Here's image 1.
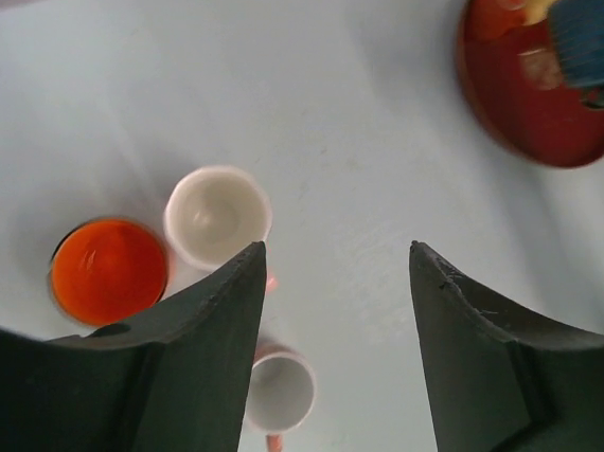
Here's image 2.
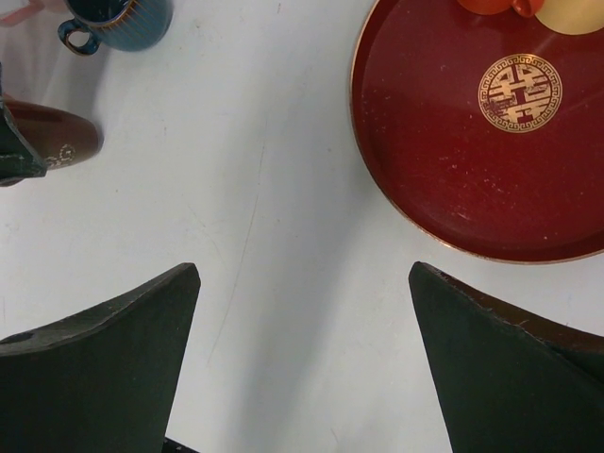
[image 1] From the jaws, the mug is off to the right as seen in the photo.
